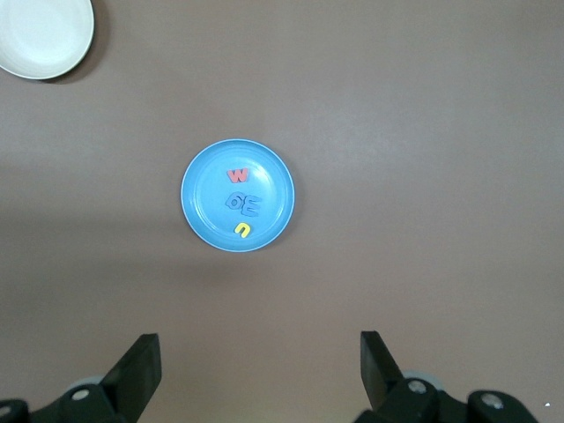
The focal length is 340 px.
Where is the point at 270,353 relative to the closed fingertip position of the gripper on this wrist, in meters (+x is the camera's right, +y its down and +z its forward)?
(-0.016, 0.211, 0.490)

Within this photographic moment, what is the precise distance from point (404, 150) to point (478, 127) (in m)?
0.140

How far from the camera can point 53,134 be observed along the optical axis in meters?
0.603

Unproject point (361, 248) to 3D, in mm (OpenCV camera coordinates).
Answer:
(144, 67, 631)

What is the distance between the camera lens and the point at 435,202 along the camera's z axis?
0.622m

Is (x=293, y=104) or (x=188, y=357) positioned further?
(x=188, y=357)

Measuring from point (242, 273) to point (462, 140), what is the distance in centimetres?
46.6

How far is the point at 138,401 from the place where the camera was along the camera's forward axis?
12.5cm

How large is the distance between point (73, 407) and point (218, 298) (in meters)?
0.557

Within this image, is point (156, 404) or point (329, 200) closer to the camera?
point (329, 200)

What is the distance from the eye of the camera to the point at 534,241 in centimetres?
63.0

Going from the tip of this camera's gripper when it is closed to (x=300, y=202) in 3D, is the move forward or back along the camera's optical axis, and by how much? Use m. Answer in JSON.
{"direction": "forward", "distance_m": 0.457}

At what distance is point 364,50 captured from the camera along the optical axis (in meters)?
0.591

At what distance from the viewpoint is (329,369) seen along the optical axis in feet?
2.158

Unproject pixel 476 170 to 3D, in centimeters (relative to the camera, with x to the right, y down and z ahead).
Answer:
(34.9, -7.7, 61.5)

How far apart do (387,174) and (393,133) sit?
74 mm

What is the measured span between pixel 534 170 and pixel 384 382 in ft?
2.196

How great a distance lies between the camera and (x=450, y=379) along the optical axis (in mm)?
662

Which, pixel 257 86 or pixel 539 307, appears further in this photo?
pixel 539 307

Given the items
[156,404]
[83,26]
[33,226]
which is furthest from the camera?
[156,404]

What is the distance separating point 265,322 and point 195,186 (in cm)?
28.5

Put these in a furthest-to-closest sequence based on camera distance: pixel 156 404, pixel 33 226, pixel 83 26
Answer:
pixel 156 404 → pixel 33 226 → pixel 83 26

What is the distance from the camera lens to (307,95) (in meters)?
0.599

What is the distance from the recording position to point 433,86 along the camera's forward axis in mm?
598

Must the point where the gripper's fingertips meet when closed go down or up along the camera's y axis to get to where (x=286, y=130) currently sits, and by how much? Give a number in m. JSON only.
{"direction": "up", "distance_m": 0.206}

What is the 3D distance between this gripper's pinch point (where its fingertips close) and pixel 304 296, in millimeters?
489

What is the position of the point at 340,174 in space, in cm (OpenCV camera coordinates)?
(10.2, -7.0, 61.6)
